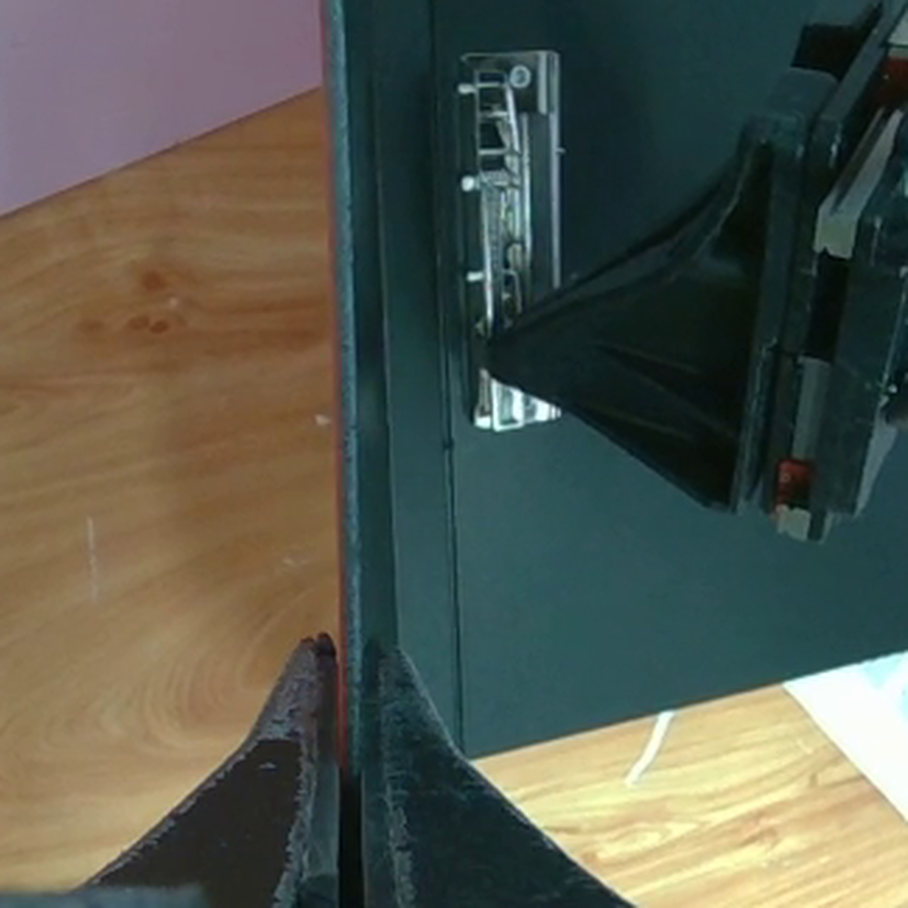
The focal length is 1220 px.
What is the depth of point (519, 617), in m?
0.358
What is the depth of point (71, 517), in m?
0.309
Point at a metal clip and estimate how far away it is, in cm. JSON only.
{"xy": [503, 79], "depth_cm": 31.1}
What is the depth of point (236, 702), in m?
0.338
